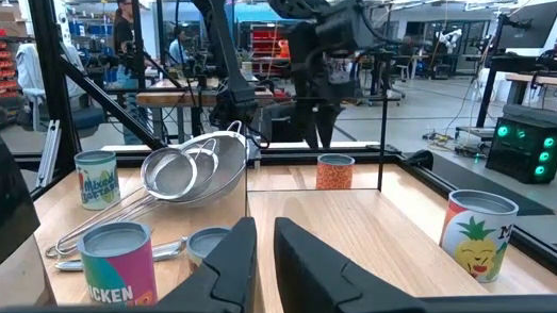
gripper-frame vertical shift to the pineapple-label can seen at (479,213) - down by 11 cm
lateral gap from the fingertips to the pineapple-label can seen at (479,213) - right by 25 cm
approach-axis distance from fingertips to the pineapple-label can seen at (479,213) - 23 cm
